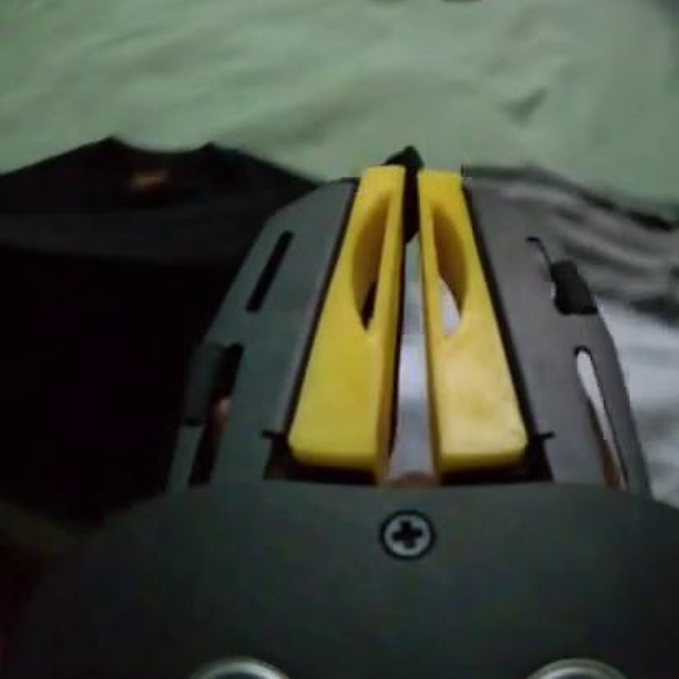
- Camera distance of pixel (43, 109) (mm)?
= 641
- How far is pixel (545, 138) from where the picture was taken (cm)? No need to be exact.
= 59
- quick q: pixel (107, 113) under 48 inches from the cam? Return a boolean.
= true
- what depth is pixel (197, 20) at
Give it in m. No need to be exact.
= 0.71
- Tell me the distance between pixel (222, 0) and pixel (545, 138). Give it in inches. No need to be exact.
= 27
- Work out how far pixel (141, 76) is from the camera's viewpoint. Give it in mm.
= 657
